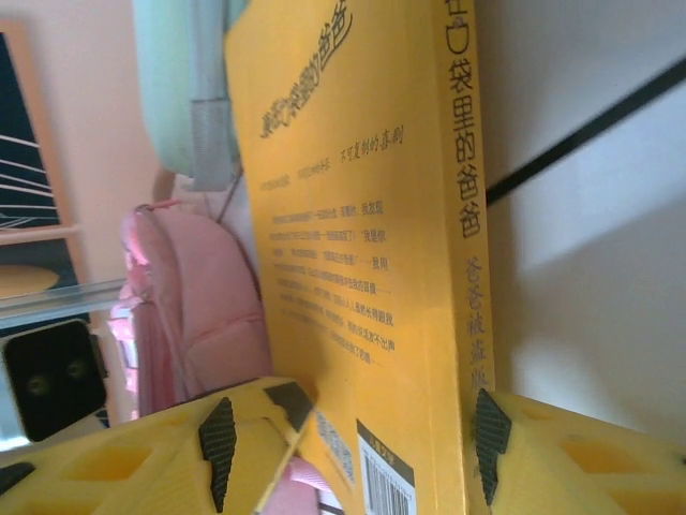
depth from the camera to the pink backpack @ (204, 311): 26.4 cm
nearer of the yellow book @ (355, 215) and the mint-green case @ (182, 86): the yellow book
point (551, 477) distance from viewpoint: 5.9 cm
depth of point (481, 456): 8.7 cm
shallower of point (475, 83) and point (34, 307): point (475, 83)
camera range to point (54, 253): 59.8 cm
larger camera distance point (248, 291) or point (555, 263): point (248, 291)
